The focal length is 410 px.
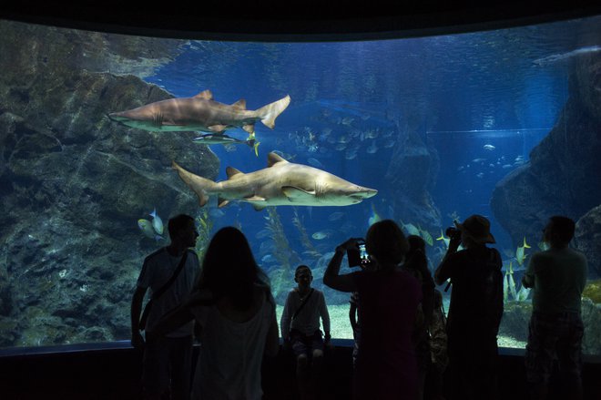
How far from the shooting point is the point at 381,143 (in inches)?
1060

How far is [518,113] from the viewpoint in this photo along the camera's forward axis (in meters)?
29.2

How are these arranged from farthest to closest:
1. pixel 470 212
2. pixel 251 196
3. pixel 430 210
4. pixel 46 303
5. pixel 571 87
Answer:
pixel 470 212, pixel 430 210, pixel 571 87, pixel 46 303, pixel 251 196

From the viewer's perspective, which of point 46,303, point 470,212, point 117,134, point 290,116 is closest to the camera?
point 46,303

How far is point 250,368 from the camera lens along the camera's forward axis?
197cm

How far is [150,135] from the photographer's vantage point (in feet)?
36.1

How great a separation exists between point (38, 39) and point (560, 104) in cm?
2631

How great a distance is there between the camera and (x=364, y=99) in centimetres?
2536

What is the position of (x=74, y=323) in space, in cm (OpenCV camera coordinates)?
(-494, 270, 903)

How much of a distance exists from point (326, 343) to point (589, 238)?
950 cm

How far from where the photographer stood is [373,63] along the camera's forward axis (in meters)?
18.4

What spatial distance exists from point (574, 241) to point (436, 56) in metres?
9.65

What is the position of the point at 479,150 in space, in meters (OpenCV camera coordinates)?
(23.61, -6.49, 54.56)

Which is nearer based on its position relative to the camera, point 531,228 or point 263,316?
point 263,316

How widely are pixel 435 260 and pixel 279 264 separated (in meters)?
7.37

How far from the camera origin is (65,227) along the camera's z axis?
9844 mm

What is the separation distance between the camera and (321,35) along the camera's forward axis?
4676mm

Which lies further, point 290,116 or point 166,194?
point 290,116

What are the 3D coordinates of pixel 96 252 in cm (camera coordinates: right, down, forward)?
(-484, 125, 979)

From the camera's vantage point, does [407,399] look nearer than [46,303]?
Yes

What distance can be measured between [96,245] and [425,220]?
1604 centimetres

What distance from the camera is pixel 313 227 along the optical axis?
45.2 metres

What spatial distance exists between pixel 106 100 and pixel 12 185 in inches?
122
